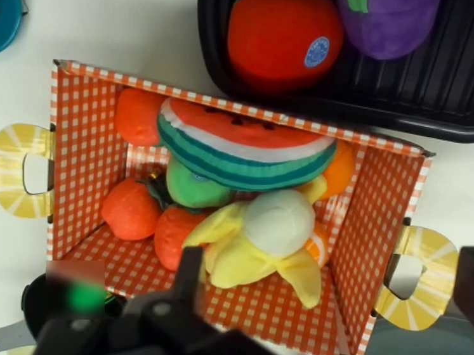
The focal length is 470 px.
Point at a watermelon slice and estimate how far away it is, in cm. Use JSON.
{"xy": [249, 143], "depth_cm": 32.0}
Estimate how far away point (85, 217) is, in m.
0.41
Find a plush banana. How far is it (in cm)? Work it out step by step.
Location: (268, 251)
Edge pixels: (188, 235), (307, 242)
Size in pixels = sqrt((307 - 188)**2 + (242 - 235)**2) = 119 px
Actual size ~ 9.4 cm
Distance from the camera = focal length * actual size / size in pixels = 470 * 9.4 / 119 = 37.1 cm
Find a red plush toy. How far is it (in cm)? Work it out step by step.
Location: (284, 39)
Edge pixels: (227, 41), (343, 41)
Size in pixels = 343 - 227 = 116 px
Actual size ~ 8.3 cm
Distance from the camera = focal length * actual size / size in pixels = 470 * 8.3 / 116 = 33.6 cm
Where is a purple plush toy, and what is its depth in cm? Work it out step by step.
Location: (391, 14)
Edge pixels: (341, 16), (435, 16)
Size in pixels = 435 - 341 = 94 px
Actual size ~ 6.2 cm
Distance from the camera = focal length * actual size / size in pixels = 470 * 6.2 / 94 = 31.0 cm
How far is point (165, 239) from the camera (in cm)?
38.7
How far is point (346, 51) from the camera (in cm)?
37.1
